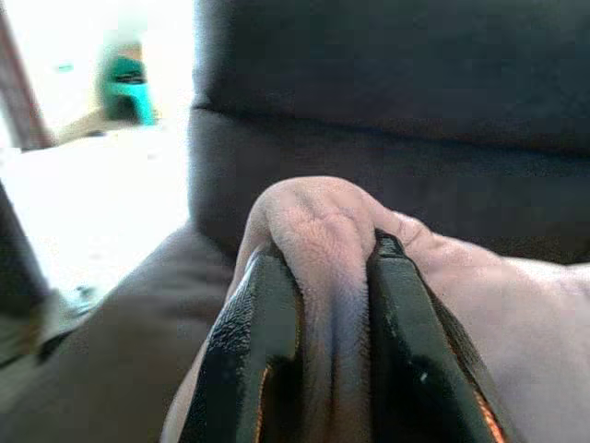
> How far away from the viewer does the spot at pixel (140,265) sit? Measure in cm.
49.7cm
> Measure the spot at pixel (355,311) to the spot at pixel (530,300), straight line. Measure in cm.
6.2cm
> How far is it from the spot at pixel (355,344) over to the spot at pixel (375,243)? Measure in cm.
2.5cm
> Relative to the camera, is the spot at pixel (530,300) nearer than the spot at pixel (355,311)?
No
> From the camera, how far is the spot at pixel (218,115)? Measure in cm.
48.8cm
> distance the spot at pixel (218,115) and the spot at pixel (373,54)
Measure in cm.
21.1cm
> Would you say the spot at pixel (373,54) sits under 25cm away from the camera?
No
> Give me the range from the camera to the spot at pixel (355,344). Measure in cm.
6.7cm
